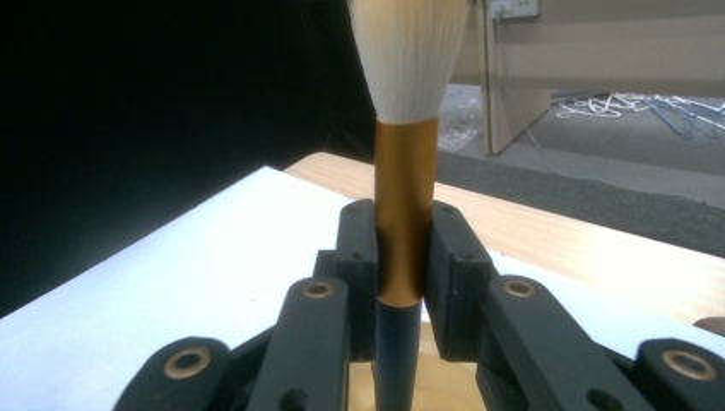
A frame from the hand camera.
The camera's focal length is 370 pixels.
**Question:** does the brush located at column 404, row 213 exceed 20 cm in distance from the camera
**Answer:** No

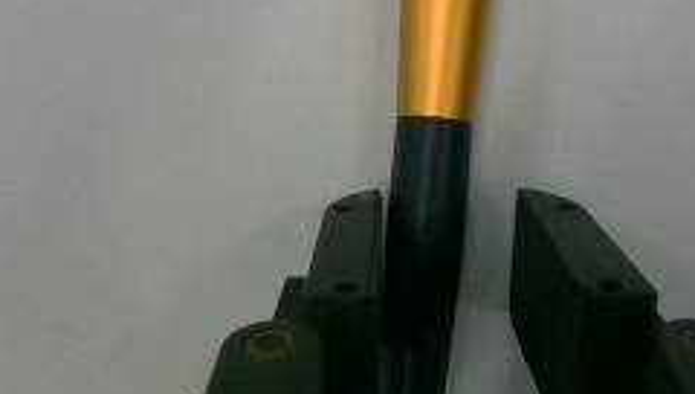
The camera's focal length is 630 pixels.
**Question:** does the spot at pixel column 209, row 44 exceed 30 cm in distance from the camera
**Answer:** No

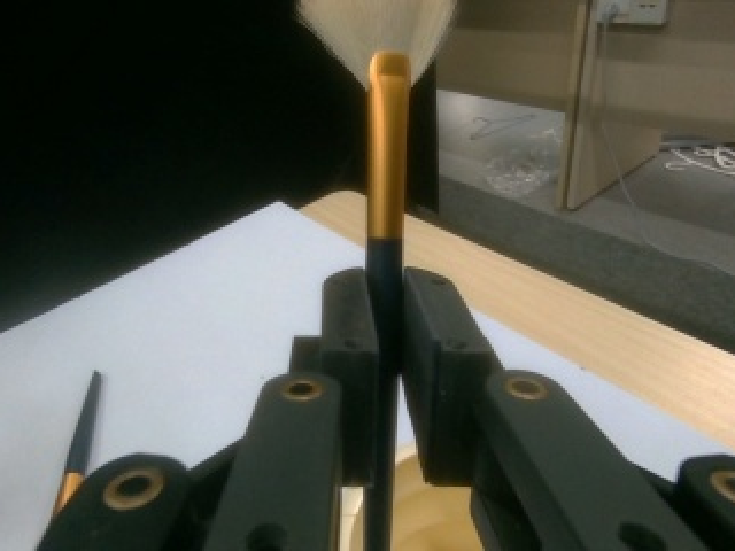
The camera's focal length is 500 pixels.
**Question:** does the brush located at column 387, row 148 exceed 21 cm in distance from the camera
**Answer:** No

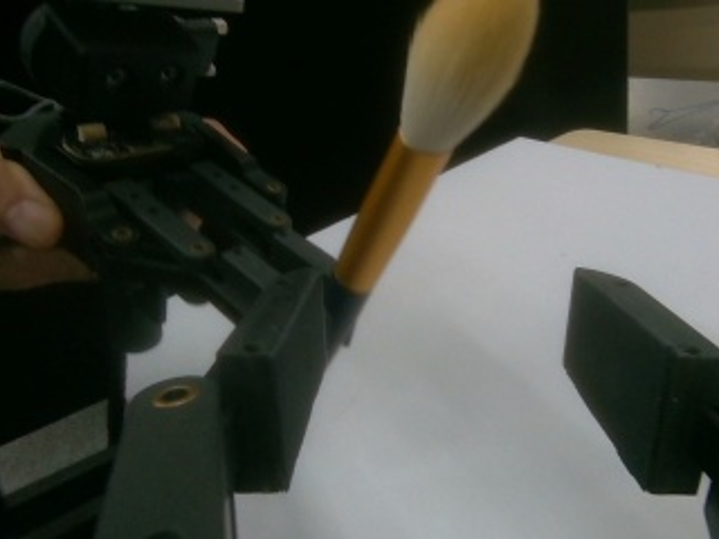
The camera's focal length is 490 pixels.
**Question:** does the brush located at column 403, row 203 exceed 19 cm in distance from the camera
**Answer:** No

